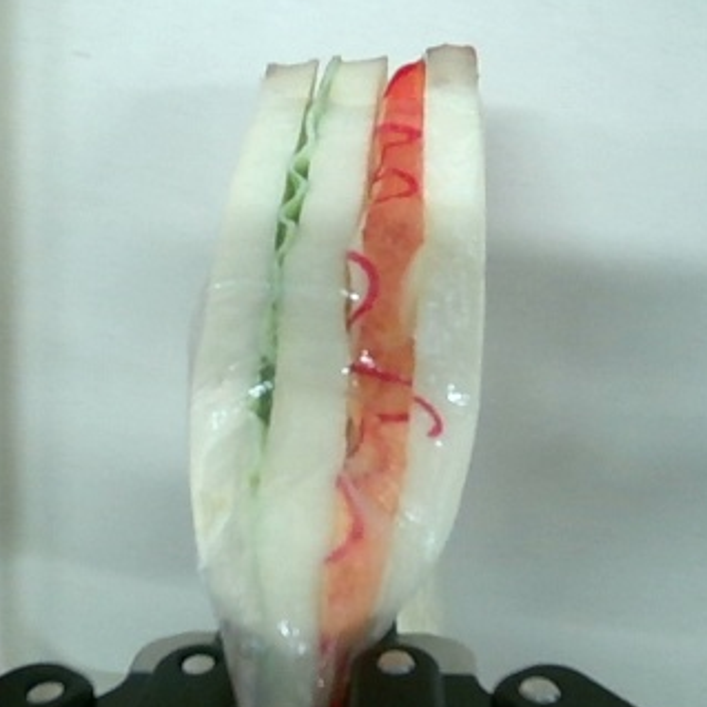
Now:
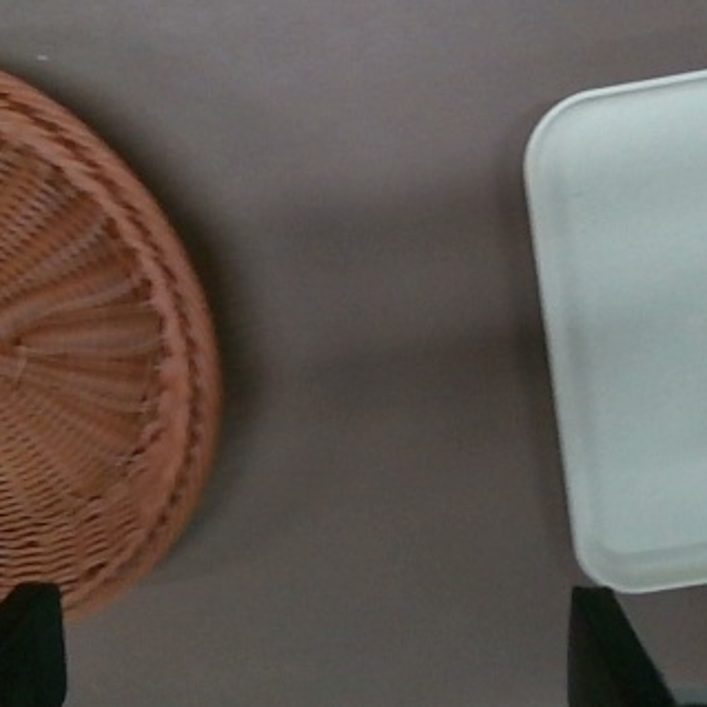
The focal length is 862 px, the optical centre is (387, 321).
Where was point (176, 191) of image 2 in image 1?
out of view
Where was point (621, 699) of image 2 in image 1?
on the gripper
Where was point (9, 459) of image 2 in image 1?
out of view
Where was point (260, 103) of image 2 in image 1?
out of view
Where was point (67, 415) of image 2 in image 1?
out of view
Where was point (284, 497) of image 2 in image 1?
out of view
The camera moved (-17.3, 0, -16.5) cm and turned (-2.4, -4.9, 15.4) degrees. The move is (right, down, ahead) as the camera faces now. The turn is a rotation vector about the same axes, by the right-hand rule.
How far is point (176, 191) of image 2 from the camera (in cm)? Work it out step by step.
Match in image 1: out of view, so can't triangulate
Depth by eye: about 41.7 cm
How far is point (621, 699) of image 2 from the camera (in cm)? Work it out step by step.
Match in image 1: it moves with the camera, so can't triangulate
Depth by eye: about 11.4 cm
